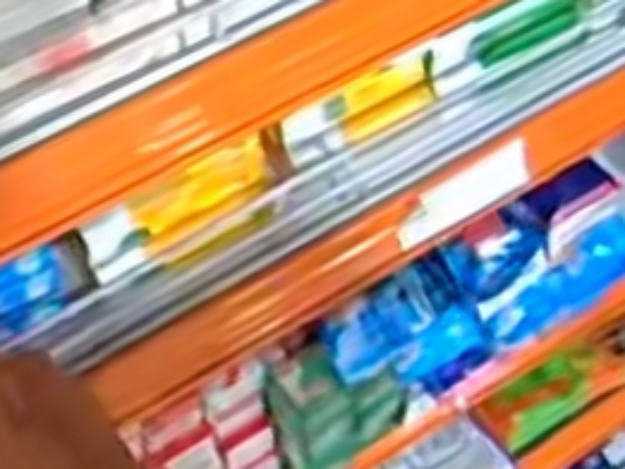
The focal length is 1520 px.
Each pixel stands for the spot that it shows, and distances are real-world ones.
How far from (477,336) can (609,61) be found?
0.508 ft

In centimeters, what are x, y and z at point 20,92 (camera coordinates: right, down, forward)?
(-9.8, -4.8, 50.5)

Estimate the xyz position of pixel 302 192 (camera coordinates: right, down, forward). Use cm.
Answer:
(-0.4, -1.9, 67.1)

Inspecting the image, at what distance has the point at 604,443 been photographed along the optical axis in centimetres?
120.5

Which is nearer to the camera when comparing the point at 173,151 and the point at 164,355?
the point at 173,151

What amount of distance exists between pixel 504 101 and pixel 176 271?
17.9 cm

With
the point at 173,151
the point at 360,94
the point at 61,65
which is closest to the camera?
the point at 61,65

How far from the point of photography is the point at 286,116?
0.644 meters

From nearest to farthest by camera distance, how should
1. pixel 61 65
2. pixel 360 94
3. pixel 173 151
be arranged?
pixel 61 65
pixel 173 151
pixel 360 94

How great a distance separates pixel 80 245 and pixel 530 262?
0.253m

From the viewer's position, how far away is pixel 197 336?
68.9cm

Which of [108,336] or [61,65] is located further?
[108,336]

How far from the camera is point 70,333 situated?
0.641 m

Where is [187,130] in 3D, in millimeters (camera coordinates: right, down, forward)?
(-50, -42, 602)

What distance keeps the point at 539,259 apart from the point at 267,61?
0.222 metres

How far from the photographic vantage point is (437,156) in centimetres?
70.4

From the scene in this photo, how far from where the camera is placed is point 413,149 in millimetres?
697

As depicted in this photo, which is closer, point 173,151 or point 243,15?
point 243,15

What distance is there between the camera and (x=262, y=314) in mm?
700

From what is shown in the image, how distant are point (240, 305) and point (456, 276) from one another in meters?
0.121

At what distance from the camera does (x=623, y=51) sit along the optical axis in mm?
738

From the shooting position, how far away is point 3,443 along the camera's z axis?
0.426 m

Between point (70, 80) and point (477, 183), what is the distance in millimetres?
252
